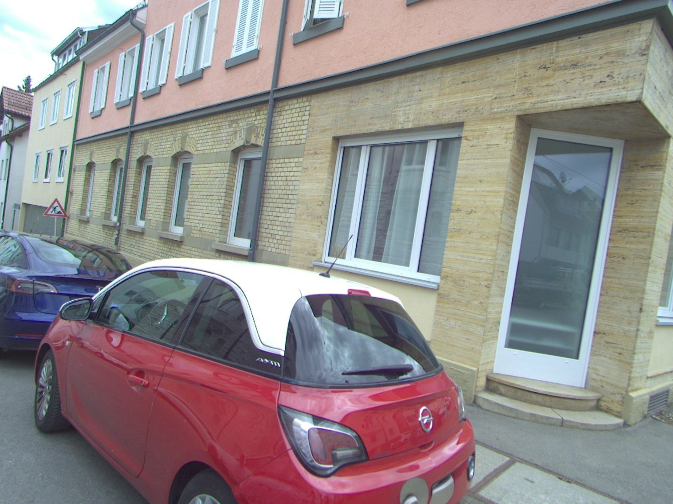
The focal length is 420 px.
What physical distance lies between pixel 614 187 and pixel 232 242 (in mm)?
6767

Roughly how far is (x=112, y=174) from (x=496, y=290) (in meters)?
13.4

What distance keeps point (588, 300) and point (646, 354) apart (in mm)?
858

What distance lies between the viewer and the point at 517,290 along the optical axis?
503 centimetres

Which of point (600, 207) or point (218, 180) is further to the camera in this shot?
point (218, 180)

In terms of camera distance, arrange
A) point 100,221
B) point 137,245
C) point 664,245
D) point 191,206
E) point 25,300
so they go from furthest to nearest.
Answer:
point 100,221
point 137,245
point 191,206
point 664,245
point 25,300

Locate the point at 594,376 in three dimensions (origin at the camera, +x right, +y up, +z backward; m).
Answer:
(3.05, -1.42, -4.93)

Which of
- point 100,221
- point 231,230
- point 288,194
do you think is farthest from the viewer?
point 100,221

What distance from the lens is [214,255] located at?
8.87m

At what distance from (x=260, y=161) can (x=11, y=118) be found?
29.5 metres

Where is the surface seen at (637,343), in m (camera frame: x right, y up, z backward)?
(3.36, -0.98, -4.66)

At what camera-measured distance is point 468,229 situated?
4988 millimetres

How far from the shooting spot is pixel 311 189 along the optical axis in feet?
22.8

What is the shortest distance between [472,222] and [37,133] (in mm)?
25779

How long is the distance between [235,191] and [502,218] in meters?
5.87

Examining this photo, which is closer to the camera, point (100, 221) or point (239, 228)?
point (239, 228)

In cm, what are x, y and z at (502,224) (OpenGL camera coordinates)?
(186, 30, -470)

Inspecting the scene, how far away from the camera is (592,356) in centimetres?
496

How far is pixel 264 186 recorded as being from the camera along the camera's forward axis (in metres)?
7.75

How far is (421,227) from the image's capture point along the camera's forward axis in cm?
566

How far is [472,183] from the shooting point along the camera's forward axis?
499 centimetres

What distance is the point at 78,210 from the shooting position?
16011mm

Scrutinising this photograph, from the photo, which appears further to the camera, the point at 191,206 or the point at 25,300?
the point at 191,206
